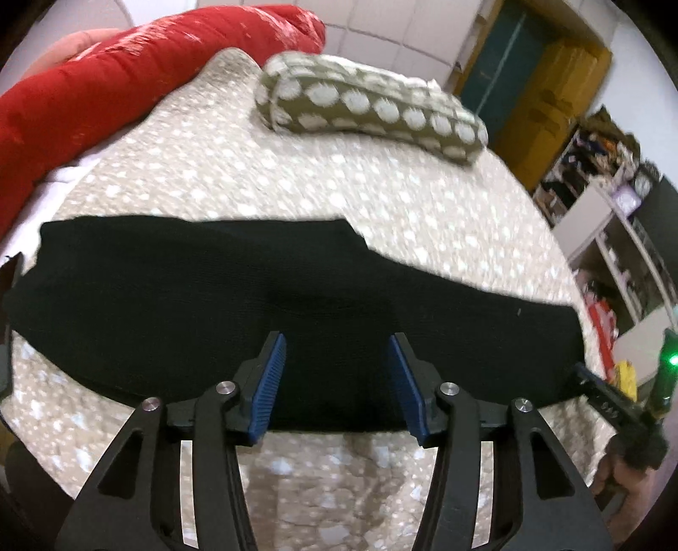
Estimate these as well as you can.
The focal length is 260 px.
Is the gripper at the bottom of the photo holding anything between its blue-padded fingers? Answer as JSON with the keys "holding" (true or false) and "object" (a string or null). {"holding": false, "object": null}
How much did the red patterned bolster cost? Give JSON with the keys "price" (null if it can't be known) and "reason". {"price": null, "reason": "The photo doesn't show what the bolster cost."}
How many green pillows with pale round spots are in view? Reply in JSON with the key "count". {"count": 1}
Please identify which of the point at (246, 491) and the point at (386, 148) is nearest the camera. point at (246, 491)
